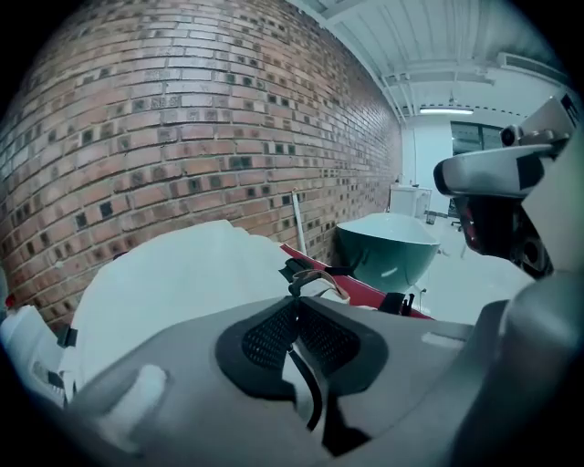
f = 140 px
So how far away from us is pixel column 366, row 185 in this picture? Approximately 1.308 metres.
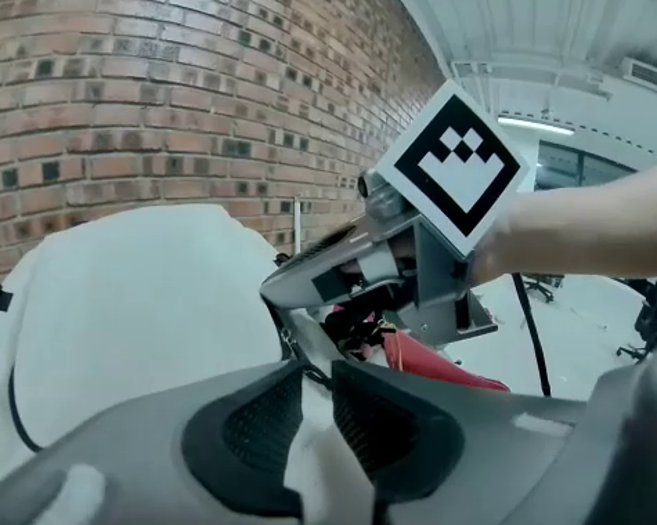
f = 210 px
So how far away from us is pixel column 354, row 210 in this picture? Approximately 1.097 metres.
